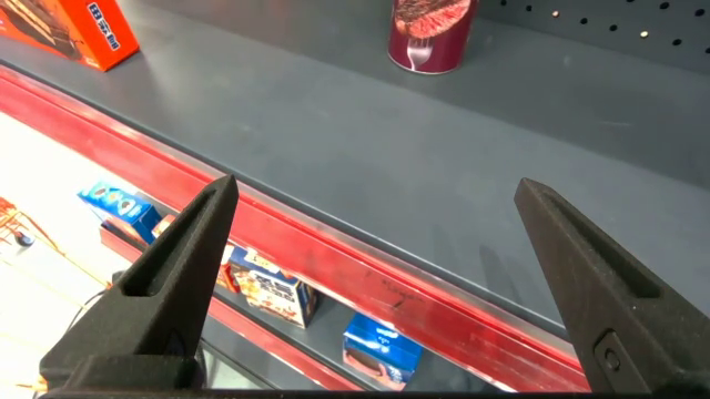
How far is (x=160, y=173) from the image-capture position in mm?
264

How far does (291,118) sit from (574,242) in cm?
22.9

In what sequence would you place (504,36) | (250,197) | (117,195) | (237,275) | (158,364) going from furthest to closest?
(117,195) > (237,275) > (504,36) > (250,197) > (158,364)

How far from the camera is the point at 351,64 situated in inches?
12.87

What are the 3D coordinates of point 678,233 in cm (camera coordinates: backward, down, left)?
(-24.6, 2.3, -22.0)

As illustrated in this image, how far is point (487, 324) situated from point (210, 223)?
0.174m

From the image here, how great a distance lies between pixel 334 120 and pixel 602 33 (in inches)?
11.09

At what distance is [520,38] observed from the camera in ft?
1.213

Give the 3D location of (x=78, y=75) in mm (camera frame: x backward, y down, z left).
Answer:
(-299, -103, 231)

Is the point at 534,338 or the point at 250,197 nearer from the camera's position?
the point at 534,338

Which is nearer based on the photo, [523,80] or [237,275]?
[523,80]

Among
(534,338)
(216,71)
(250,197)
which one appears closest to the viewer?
(534,338)

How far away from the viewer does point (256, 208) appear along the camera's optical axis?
24.7 cm

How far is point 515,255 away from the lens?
225 millimetres

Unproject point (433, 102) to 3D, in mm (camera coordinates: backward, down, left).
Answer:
(-305, -81, -66)

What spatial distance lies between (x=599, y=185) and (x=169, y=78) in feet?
1.151

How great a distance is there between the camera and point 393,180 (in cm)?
25.3

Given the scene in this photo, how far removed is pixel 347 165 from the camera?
25.7cm

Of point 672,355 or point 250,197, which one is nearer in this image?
point 672,355

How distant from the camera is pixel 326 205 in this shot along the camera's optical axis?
23.5 centimetres

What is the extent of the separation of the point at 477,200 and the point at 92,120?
29.1cm

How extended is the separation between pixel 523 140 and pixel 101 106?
1.090 feet

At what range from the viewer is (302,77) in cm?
31.2
